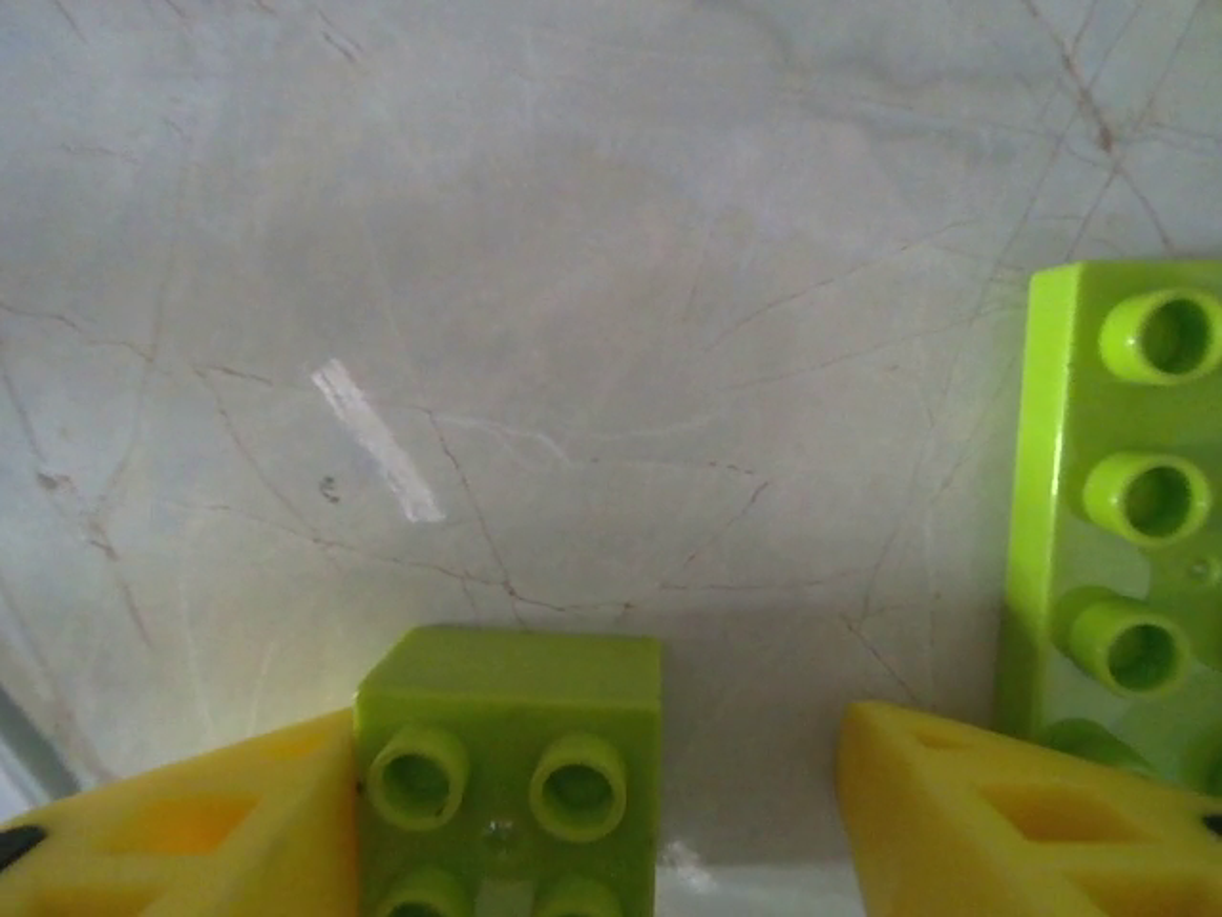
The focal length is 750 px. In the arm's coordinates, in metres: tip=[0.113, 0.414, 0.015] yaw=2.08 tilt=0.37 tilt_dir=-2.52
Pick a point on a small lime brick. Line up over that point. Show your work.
Small lime brick: pixel (512, 765)
Going straight down, the gripper lands at: (614, 743)
Error right in the image: about -0.009 m
Error up in the image: about 0.006 m (measured parallel to the ground, though from here the point appears below the landing spot)
Image right, in the arm's axes = (cos(yaw), sin(yaw)) = (cos(2.08), sin(2.08)) = (-0.487, 0.873)
Image up, in the arm's axes = (-sin(yaw), cos(yaw)) = (-0.873, -0.487)
Move = error right * image right + error up * image up = -0.009 * (-0.487, 0.873) + 0.006 * (-0.873, -0.487) = (-0.001, -0.011) m
Goal = tip + move = (0.113, 0.414) + (-0.001, -0.011) = (0.112, 0.403) m
Distance to move = sqrt((-0.001)^2 + (-0.011)^2) = 0.011 m
Lined up already (within 0.02 m)? 0.011 < 0.02, so yes
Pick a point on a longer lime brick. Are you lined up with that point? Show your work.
Longer lime brick: pixel (1131, 514)
Going straight down, the gripper lands at: (614, 743)
Error right in the image: about 0.054 m
Error up in the image: about 0.031 m
Image right, in the arm's axes = (cos(yaw), sin(yaw)) = (cos(2.08), sin(2.08)) = (-0.487, 0.873)
Image up, in the arm's axes = (-sin(yaw), cos(yaw)) = (-0.873, -0.487)
Move = error right * image right + error up * image up = 0.054 * (-0.487, 0.873) + 0.031 * (-0.873, -0.487) = (-0.053, 0.032) m
Goal = tip + move = (0.113, 0.414) + (-0.053, 0.032) = (0.060, 0.446) m
Distance to move = sqrt((-0.053)^2 + 0.032^2) = 0.062 m
Lined up (within 0.02 m)? 0.062 >= 0.02, so no
